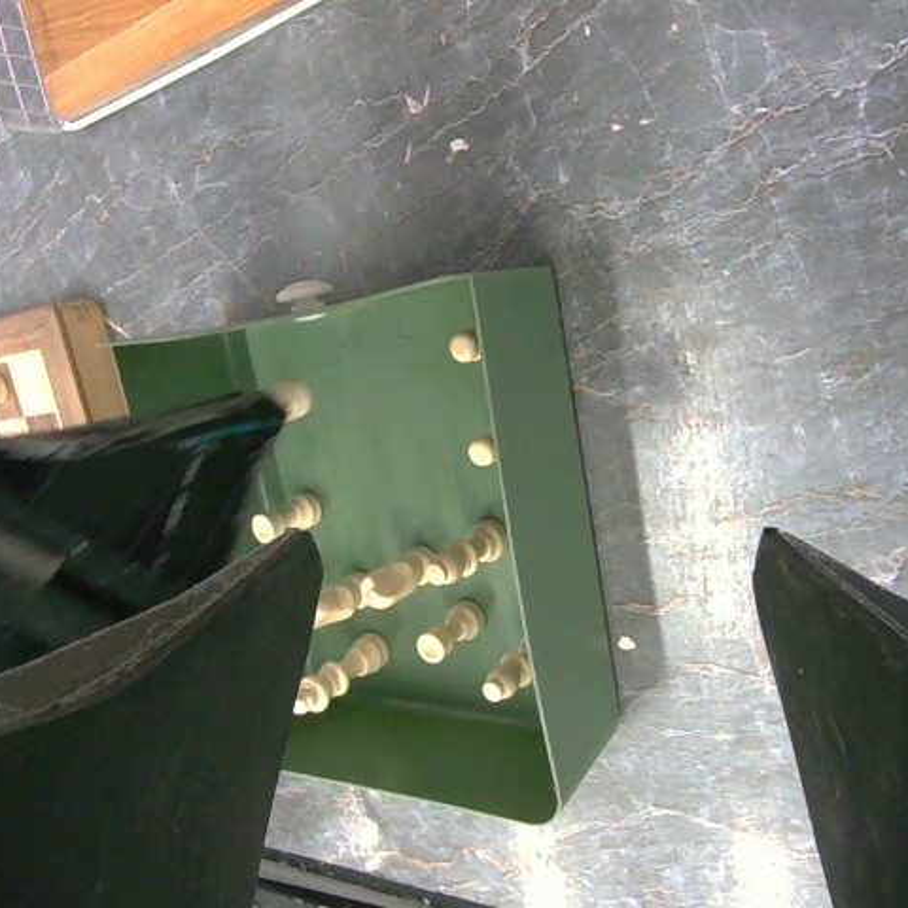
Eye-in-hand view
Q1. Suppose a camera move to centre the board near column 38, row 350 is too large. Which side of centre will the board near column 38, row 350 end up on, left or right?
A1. Right

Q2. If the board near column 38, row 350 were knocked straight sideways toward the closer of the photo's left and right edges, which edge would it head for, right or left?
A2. Left

